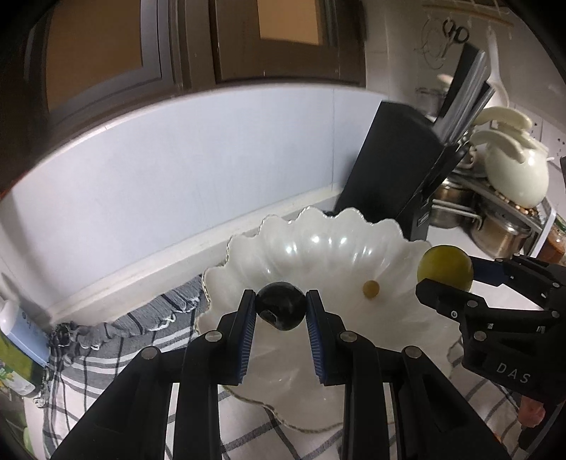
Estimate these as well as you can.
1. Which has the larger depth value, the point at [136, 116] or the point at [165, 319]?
the point at [165, 319]
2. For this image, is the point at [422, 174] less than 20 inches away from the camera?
yep
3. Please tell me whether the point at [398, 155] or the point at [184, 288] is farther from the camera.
the point at [184, 288]
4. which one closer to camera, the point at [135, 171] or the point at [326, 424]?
the point at [326, 424]
